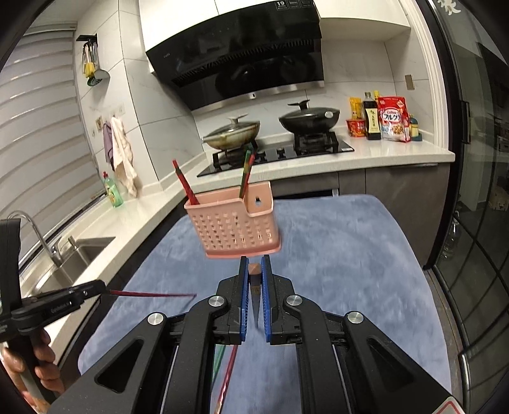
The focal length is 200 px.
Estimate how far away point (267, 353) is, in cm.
24.0
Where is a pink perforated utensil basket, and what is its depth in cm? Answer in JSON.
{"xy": [232, 226], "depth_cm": 41.2}
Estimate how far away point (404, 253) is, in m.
0.320
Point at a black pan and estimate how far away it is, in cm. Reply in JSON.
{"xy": [304, 121], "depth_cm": 81.4}
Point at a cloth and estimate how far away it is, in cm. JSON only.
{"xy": [126, 174], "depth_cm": 83.8}
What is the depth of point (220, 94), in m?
1.066
